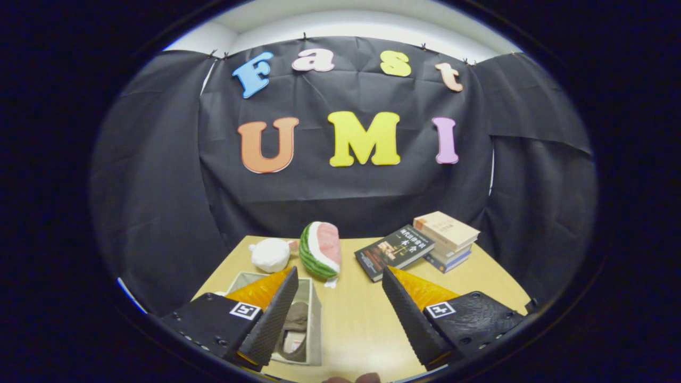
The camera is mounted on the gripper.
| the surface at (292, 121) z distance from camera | 758 millimeters. |
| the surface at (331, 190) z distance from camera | 826 millimeters. |
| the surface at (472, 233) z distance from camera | 506 millimeters. |
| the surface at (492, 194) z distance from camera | 855 millimeters. |
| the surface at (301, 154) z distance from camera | 794 millimeters. |
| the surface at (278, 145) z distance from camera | 780 millimeters. |
